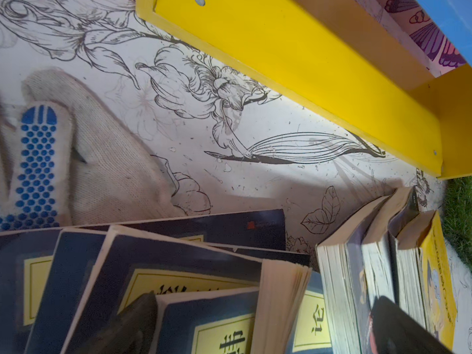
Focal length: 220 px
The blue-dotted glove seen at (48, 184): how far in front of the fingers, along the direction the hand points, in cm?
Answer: Approximately 5.4 centimeters.
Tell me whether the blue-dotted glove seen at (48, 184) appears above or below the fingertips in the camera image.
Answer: The blue-dotted glove seen at (48, 184) appears above the fingertips in the camera image.
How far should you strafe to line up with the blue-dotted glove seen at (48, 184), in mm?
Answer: Looks like 122 millimeters to the left.
